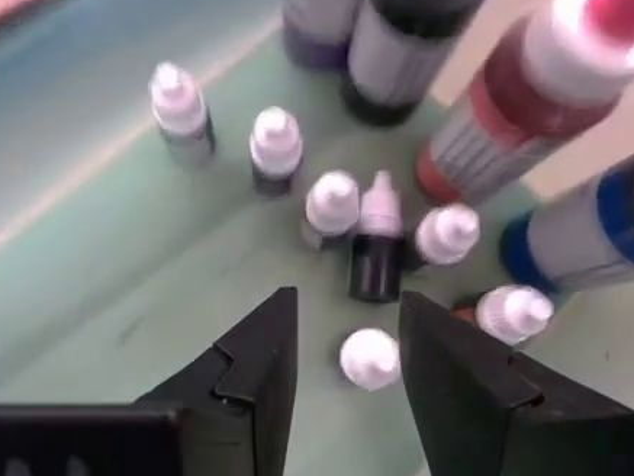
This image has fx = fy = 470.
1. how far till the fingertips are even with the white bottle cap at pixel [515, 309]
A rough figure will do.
The white bottle cap at pixel [515, 309] is 0.03 metres ahead.
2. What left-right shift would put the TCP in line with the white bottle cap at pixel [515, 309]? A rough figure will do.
Close to 0.05 metres right.
